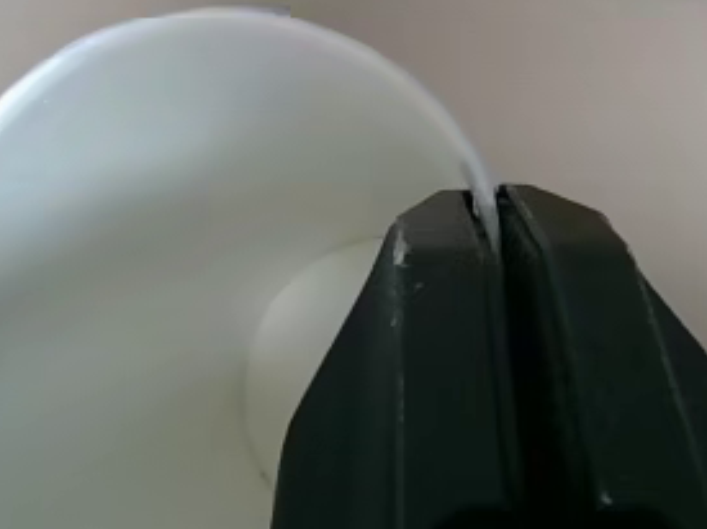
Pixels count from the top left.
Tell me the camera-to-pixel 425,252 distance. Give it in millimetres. 76 millimetres
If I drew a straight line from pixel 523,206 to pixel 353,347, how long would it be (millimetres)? 24 millimetres
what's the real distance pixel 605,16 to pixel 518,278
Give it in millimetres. 176 millimetres
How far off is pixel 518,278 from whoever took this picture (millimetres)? 80 millimetres
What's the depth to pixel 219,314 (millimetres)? 155 millimetres
